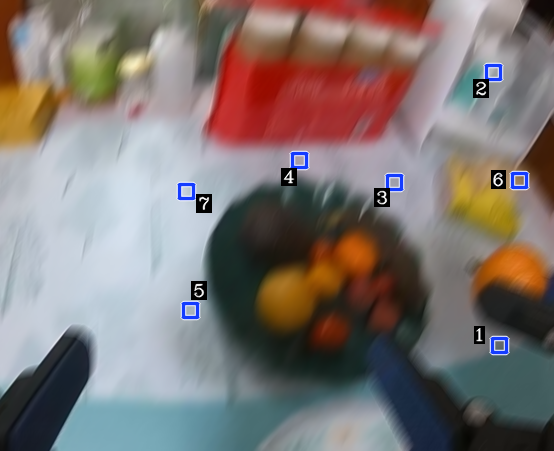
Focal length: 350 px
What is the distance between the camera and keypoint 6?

about 0.44m

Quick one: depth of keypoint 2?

about 0.49m

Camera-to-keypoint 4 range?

about 0.48m

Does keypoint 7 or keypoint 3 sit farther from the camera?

keypoint 3

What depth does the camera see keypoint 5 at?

about 0.32m

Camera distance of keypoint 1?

about 0.37m

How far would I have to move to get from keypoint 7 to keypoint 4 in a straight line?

about 0.17m

